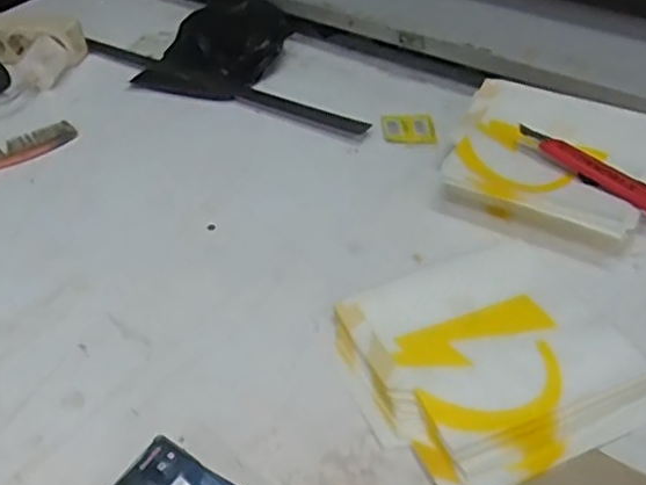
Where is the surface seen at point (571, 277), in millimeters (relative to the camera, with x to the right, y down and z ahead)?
(220, 31, 602)

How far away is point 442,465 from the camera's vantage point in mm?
476

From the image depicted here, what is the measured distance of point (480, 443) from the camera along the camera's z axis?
18.82 inches

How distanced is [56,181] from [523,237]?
1.637ft

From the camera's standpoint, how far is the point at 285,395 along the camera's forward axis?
539mm

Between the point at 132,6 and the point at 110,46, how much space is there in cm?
11.9

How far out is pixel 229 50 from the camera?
2.934 ft

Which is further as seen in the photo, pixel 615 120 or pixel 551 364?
pixel 615 120

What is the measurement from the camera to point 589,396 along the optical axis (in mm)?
515

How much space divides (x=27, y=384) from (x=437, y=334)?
1.097ft

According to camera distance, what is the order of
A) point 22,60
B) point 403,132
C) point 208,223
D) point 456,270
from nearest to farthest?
point 456,270
point 208,223
point 403,132
point 22,60

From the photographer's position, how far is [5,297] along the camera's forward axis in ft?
2.101

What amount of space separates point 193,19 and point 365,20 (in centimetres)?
25.0

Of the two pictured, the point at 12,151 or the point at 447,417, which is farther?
the point at 12,151

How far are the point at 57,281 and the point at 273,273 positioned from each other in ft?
0.675

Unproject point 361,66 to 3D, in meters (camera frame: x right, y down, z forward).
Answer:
(0.051, -0.233, 0.907)

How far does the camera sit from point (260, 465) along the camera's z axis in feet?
1.624

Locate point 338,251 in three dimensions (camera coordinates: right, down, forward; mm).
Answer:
(15, 8, 659)

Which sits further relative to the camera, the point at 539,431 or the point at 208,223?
the point at 208,223

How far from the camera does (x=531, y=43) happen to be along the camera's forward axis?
2.576 feet

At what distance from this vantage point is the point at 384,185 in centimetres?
72.1

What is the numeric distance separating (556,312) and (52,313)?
0.438 metres

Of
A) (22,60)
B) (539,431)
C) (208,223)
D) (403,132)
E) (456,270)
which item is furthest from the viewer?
(22,60)
